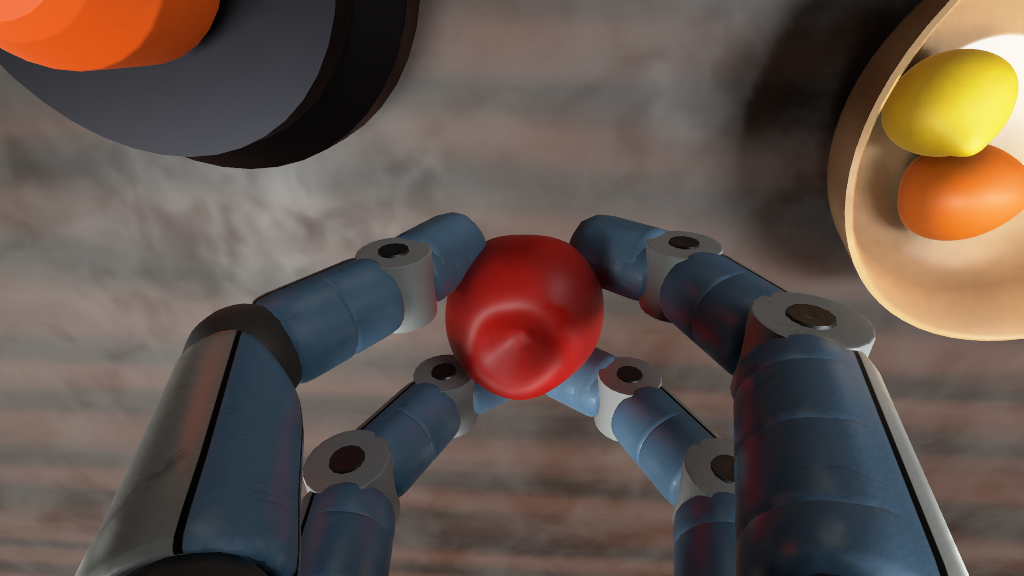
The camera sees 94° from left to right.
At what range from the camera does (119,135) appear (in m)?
0.163

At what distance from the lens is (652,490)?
1.040 feet

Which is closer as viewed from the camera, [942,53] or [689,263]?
[689,263]

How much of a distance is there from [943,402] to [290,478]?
1.155ft

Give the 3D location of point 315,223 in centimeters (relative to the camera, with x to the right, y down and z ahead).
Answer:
(-9.7, -3.2, 23.6)

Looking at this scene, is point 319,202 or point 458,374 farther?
point 319,202

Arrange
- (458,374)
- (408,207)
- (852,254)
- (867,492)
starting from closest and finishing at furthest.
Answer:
(867,492), (458,374), (852,254), (408,207)

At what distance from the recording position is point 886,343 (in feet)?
0.842

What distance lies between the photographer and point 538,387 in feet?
0.379

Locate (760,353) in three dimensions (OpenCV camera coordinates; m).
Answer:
(0.038, 0.010, 0.073)

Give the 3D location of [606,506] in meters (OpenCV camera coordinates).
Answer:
(0.065, 0.149, 0.326)

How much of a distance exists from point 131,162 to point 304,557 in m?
0.228

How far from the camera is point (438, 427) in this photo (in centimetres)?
11.4

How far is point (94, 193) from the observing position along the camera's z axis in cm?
23.2

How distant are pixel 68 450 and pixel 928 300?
49.6cm

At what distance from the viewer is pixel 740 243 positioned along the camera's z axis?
0.233m

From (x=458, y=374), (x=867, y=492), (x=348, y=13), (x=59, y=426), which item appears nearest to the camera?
(x=867, y=492)

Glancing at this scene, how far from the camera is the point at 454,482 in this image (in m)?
0.320

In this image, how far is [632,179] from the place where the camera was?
22.0cm

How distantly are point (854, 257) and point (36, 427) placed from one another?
465 millimetres

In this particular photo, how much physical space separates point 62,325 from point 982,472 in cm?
55.8

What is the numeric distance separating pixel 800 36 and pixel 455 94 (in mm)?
141
